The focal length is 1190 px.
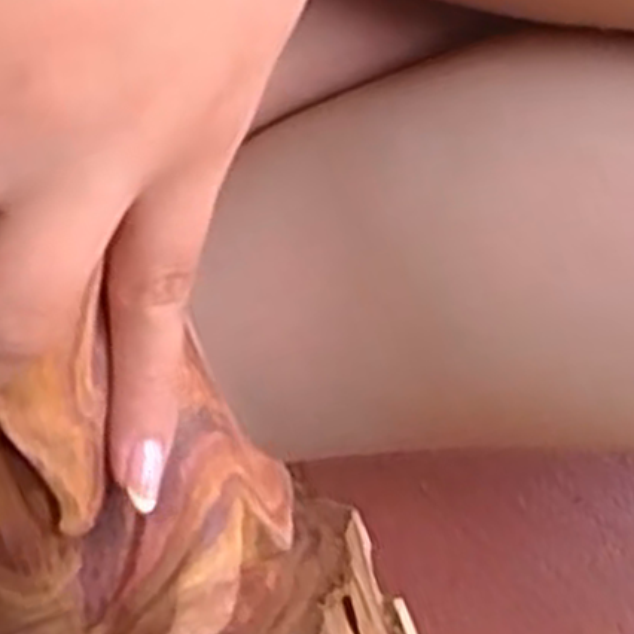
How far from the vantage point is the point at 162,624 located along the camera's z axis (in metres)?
0.232

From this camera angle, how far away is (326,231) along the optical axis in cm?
27.9

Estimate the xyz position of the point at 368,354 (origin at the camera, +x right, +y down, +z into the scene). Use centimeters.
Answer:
(1.2, 0.9, 28.6)

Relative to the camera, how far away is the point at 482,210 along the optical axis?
264 mm

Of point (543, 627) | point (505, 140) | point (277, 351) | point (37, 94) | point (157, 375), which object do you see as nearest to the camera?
point (37, 94)

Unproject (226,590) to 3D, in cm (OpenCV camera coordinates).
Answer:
(-1.8, 5.3, 23.9)

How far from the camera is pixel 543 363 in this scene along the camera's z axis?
0.895ft

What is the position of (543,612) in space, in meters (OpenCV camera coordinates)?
(0.067, 0.086, 0.369)

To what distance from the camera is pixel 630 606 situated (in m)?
0.371

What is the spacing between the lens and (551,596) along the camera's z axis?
37.0 centimetres

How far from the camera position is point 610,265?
260mm

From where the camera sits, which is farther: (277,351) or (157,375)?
(277,351)

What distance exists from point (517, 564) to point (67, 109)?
234 mm

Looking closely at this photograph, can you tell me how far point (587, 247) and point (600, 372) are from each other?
3.0 centimetres

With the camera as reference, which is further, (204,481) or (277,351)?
(277,351)

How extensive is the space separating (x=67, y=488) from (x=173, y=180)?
61mm

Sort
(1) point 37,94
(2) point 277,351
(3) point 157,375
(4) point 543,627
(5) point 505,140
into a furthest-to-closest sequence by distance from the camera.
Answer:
(4) point 543,627 > (2) point 277,351 > (5) point 505,140 > (3) point 157,375 > (1) point 37,94

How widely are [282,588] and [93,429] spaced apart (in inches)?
2.47

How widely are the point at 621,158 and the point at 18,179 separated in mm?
131

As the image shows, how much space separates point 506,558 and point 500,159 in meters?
0.152

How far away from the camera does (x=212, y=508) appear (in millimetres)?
242

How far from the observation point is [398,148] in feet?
0.889
